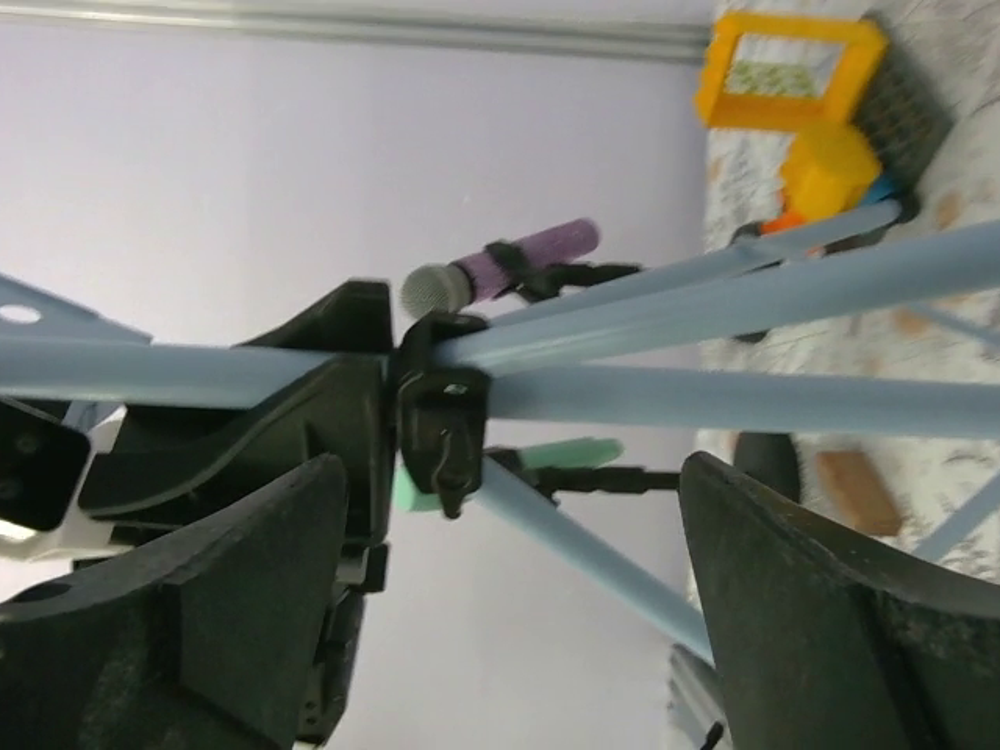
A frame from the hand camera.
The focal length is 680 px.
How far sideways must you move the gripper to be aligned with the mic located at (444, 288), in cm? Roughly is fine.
Left by 6 centimetres.
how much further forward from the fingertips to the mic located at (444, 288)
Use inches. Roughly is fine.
13 inches.
